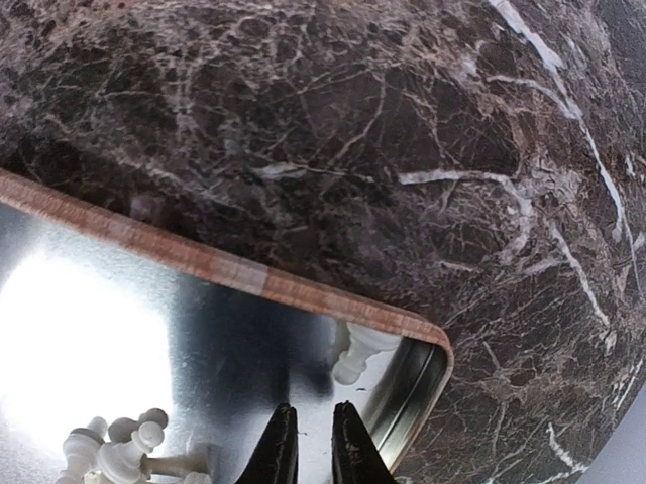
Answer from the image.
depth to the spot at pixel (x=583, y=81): 0.102 m.
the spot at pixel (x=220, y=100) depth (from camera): 0.082 m.
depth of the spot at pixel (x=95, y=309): 0.083 m.
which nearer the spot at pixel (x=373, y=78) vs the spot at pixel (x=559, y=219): The spot at pixel (x=373, y=78).
